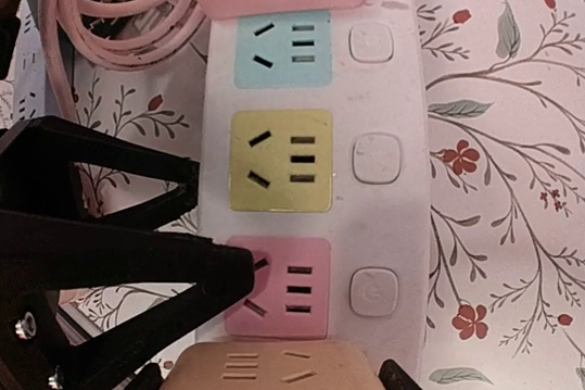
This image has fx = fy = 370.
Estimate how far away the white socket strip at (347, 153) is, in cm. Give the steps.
Real size: about 7.5 cm
Edges: (203, 153), (428, 153)
Size in pixels = 428 - 203 = 225 px
Distance = focal length * real size / size in pixels = 370 * 7.5 / 225 = 12.3 cm
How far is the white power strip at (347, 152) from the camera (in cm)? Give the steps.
Real size: about 7.5 cm
Edges: (203, 150), (427, 154)
Size in pixels = sqrt((427 - 203)^2 + (154 - 150)^2) = 224 px
Distance = focal length * real size / size in pixels = 370 * 7.5 / 224 = 12.4 cm
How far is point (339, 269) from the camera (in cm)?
11.3
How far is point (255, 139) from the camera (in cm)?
12.2
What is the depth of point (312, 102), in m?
0.12
